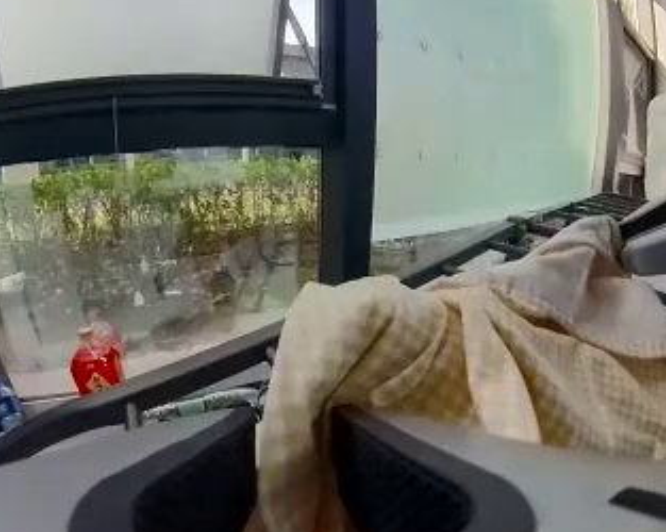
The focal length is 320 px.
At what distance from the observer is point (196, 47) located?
587mm

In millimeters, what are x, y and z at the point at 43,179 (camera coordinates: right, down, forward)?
(-597, -179, 501)

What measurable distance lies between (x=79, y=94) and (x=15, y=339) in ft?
1.976

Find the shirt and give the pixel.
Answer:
(552,360)

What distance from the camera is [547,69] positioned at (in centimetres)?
105.1

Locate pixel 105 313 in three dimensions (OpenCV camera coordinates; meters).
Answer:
(-0.534, 0.117, 0.645)

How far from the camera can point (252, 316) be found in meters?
0.808

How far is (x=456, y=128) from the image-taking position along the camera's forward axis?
91.1cm

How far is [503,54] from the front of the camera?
91.3 centimetres

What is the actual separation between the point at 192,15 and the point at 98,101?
12.47 inches

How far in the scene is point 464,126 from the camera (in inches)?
36.39

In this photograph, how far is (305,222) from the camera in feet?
2.554

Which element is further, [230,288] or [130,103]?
[230,288]

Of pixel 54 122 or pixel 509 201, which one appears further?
pixel 509 201

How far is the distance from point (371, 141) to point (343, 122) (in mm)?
76

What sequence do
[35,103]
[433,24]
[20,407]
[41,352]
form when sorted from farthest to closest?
[433,24] → [41,352] → [20,407] → [35,103]

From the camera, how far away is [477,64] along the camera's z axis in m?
0.875

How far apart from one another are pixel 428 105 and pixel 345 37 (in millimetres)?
360
